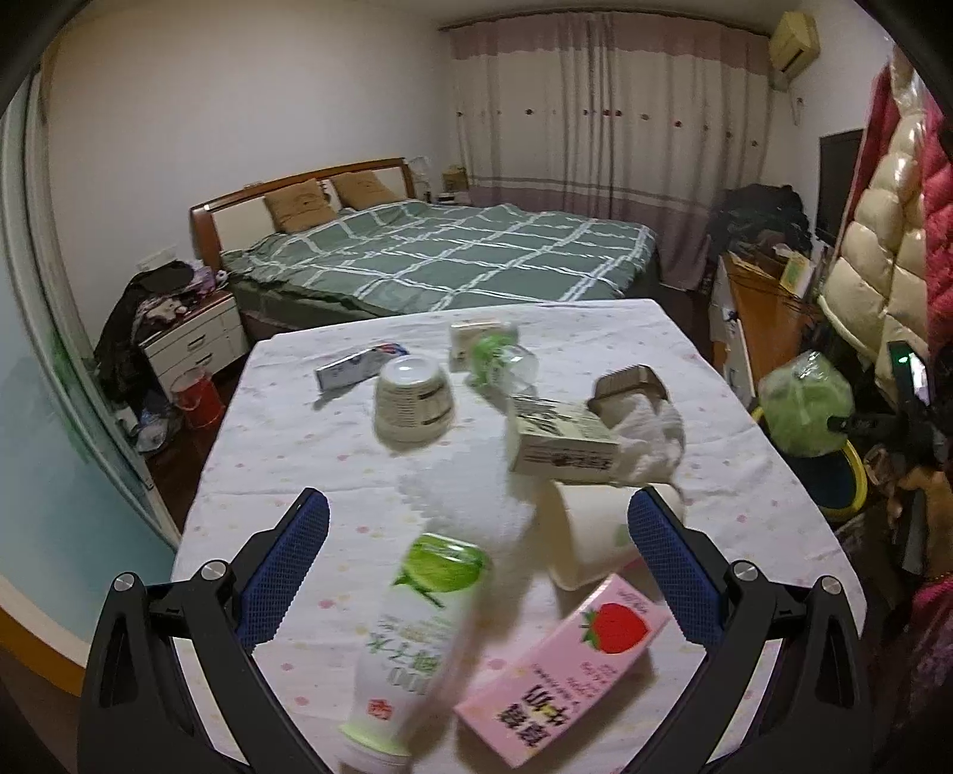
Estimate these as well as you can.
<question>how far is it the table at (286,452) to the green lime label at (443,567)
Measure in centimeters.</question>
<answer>23.1cm</answer>
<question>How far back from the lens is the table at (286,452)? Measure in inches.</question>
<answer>13.1in</answer>
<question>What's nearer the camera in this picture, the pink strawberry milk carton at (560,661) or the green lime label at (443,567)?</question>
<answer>the pink strawberry milk carton</answer>
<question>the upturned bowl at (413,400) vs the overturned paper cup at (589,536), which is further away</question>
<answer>the upturned bowl</answer>
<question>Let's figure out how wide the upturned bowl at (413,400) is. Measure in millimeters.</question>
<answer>79mm</answer>
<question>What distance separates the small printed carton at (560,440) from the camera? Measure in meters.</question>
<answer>0.227m</answer>
